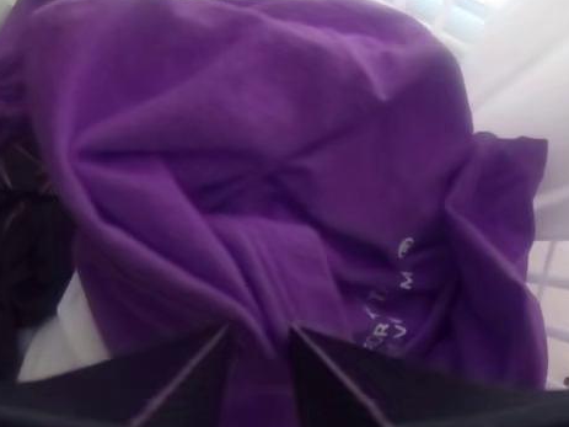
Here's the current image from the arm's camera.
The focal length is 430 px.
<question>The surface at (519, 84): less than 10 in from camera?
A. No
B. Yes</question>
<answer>B</answer>
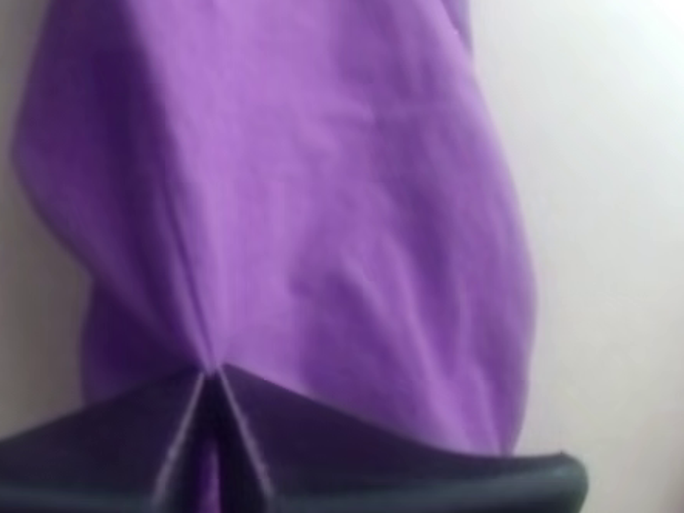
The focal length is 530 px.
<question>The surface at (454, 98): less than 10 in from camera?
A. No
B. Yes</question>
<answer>B</answer>
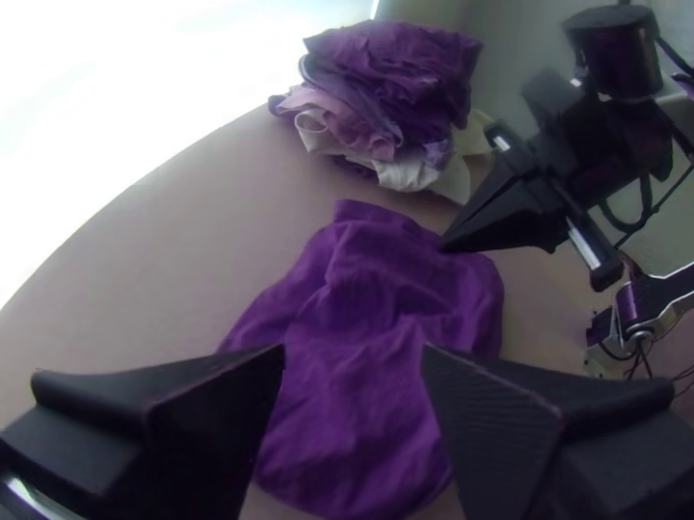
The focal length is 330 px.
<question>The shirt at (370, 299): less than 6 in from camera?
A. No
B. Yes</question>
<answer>A</answer>
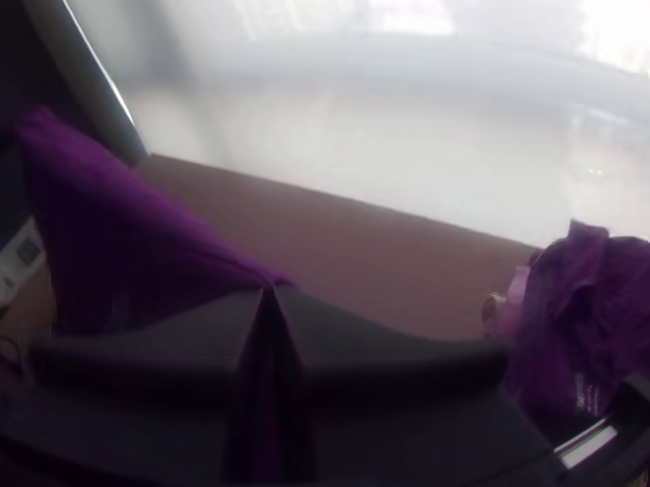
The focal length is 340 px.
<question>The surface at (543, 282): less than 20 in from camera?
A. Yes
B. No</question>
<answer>A</answer>
